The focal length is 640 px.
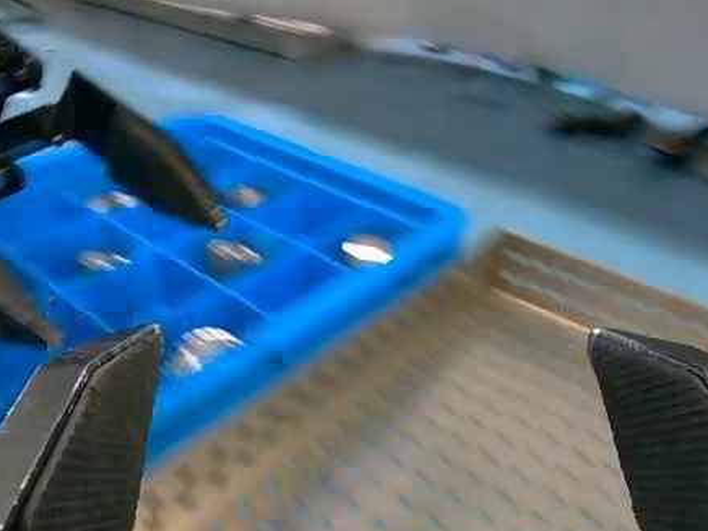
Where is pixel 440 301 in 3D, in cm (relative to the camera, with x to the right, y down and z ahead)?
(4.8, 2.1, 36.3)

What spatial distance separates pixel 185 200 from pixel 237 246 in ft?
0.398

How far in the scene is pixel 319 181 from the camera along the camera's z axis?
39.4 cm

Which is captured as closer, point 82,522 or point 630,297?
point 82,522

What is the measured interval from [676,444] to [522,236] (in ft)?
0.974

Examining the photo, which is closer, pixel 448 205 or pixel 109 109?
pixel 109 109

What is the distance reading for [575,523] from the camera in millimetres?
246

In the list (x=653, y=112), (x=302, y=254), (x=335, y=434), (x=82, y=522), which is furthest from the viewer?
(x=653, y=112)

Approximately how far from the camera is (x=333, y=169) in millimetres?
386

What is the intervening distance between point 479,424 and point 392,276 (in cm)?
7.6

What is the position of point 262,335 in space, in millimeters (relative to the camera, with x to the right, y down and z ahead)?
(-35, 27, 239)

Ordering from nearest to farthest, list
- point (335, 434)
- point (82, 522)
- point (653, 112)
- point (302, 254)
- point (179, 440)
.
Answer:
point (82, 522)
point (179, 440)
point (335, 434)
point (302, 254)
point (653, 112)

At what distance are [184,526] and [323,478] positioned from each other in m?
0.058

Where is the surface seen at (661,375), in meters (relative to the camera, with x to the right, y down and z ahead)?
(0.041, 0.015, 0.087)

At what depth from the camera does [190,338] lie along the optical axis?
27.0cm

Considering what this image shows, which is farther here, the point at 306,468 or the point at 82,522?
the point at 306,468

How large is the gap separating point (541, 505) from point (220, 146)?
0.989 ft

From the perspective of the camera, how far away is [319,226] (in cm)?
38.5

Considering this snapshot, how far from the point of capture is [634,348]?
0.094m

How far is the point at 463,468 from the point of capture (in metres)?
0.265

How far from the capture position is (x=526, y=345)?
340 mm

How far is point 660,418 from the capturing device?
0.284 ft
